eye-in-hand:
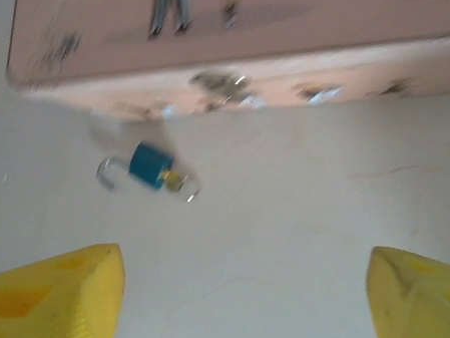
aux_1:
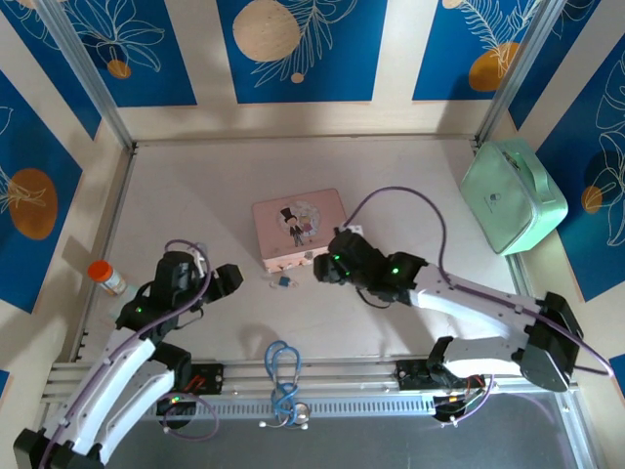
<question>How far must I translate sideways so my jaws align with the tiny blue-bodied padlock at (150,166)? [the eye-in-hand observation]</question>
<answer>Left by 6.1 cm.</answer>
